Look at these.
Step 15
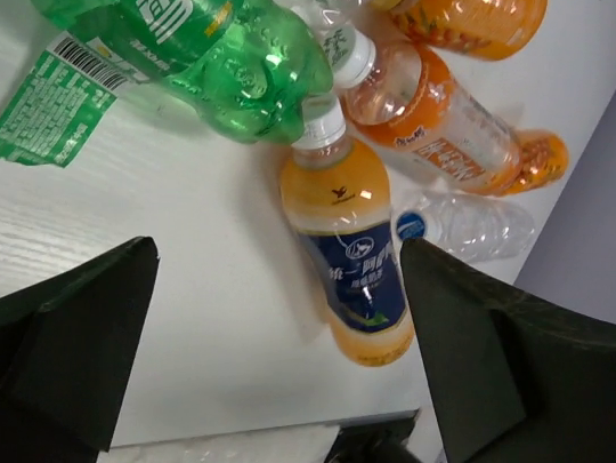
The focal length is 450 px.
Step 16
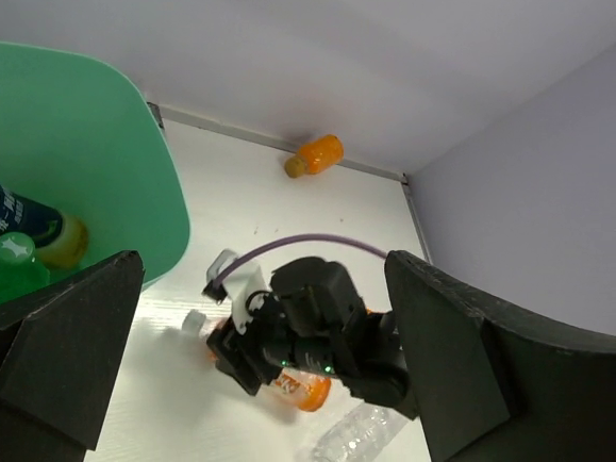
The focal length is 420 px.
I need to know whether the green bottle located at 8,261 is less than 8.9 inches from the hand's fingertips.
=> no
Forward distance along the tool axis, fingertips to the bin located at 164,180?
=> 6.4 inches
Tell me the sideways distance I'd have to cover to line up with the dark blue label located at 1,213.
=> 9.6 inches left
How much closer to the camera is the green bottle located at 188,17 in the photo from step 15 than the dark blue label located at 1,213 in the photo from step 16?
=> 9.2 inches
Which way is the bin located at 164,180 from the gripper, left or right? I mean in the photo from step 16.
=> left
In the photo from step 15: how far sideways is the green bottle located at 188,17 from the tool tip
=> 1.0 inches left
